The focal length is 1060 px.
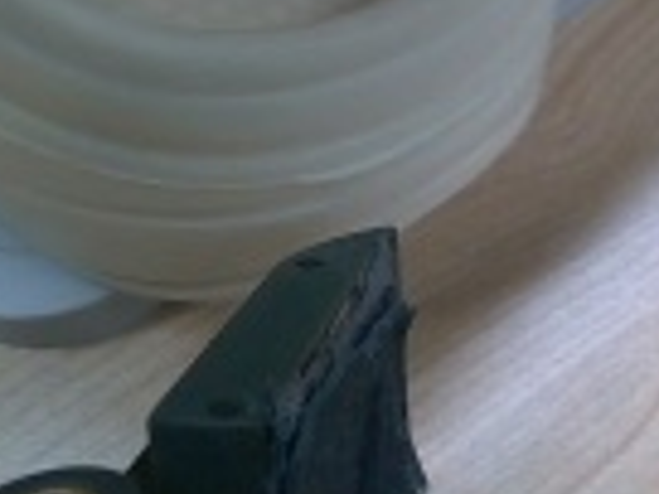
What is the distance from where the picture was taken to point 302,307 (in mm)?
88

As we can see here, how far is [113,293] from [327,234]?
0.04 meters

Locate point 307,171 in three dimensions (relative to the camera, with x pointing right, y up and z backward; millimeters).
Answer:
(-2, 8, -117)

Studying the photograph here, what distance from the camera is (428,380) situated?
157mm

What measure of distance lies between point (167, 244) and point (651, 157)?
8.4 cm

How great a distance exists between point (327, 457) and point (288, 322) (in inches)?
0.46

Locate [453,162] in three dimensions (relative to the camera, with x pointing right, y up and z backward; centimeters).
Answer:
(1.5, 1.0, -13.0)

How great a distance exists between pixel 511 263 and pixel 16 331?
7.0 centimetres

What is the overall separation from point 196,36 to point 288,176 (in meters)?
0.02

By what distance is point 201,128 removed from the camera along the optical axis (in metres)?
0.11

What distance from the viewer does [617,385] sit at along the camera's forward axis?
156 mm

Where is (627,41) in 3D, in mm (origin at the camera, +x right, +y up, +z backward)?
(52, 37, -180)

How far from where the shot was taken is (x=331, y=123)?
0.369 ft

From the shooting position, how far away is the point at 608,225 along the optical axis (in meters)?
0.17

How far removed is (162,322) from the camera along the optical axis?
0.16 m

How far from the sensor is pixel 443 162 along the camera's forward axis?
127mm

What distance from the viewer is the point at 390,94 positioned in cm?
11.2

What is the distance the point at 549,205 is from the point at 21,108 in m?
0.08
